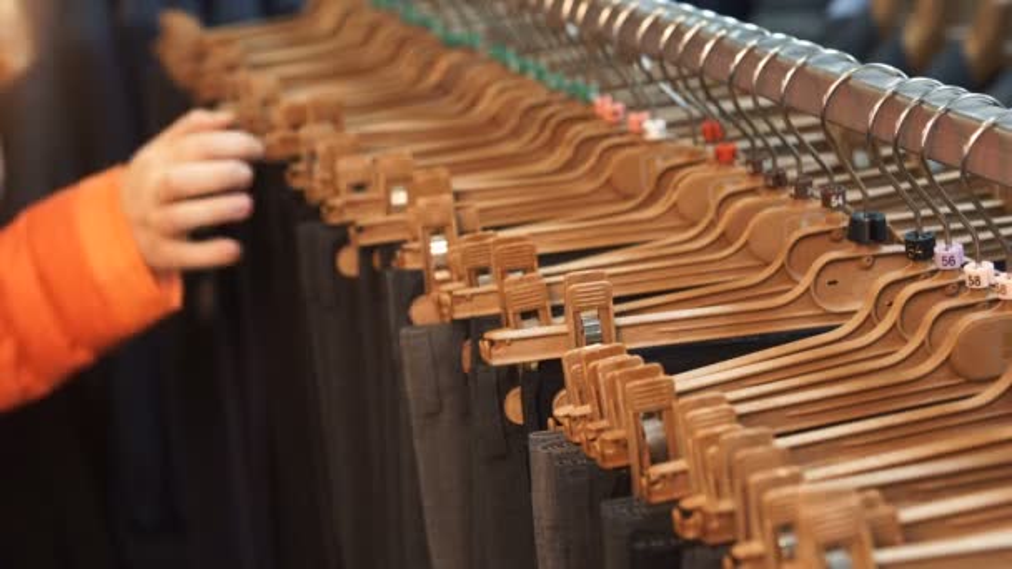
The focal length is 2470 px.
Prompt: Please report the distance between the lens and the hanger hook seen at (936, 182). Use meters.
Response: 1.300 m

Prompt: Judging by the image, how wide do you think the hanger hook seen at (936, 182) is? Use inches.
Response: 2.0 in

